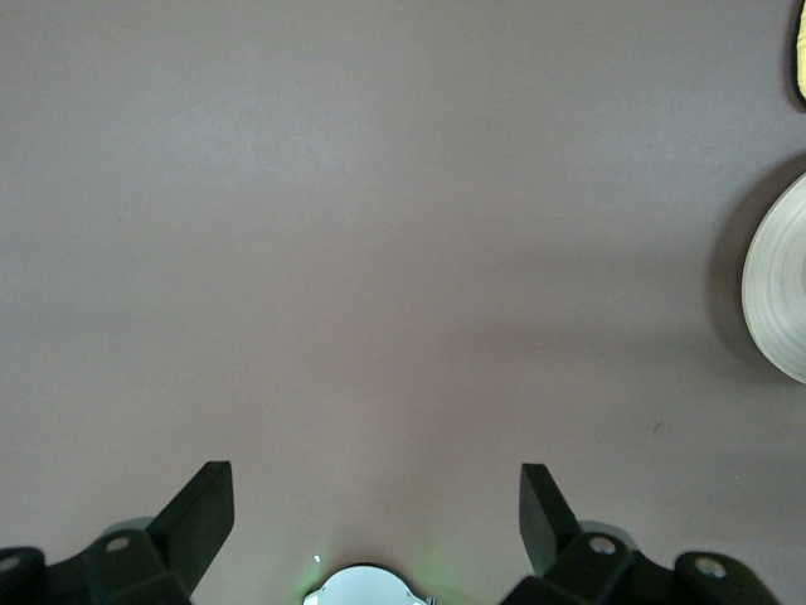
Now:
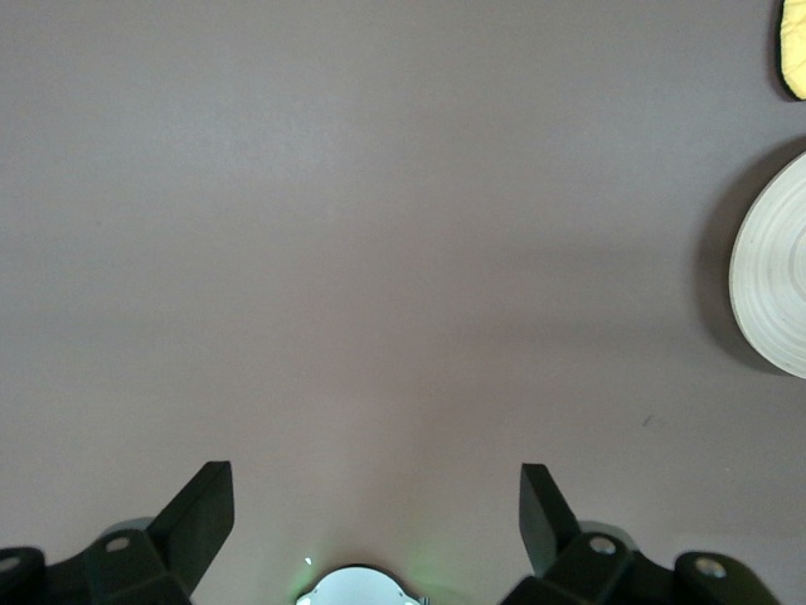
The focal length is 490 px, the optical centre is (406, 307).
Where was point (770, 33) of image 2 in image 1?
[785, 45]
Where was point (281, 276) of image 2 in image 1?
[298, 276]
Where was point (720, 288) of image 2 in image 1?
[733, 296]
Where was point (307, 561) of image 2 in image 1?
[316, 559]
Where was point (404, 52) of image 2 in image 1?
[425, 58]
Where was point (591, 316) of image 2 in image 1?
[603, 322]
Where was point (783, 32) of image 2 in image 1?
[800, 44]
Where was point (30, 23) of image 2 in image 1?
[62, 25]
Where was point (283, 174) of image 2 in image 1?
[303, 175]
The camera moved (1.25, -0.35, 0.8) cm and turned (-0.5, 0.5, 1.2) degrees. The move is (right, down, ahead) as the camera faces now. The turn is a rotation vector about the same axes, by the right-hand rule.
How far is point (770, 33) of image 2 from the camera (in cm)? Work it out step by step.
In image 1: (785, 45)
Lens distortion: small
Without the rotation = (785, 45) rotated by (0.5, -0.5, -1.2) degrees = (774, 33)
Disparity in x = 774 - 770 = 4 px, too small to triangulate
Estimated depth ≈ 53.6 cm
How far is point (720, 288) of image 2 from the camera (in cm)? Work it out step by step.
In image 1: (733, 296)
Lens distortion: small
Without the rotation = (733, 296) rotated by (0.5, -0.5, -1.2) degrees = (727, 285)
Disparity in x = 727 - 720 = 7 px, too small to triangulate
Estimated depth ≈ 60.5 cm
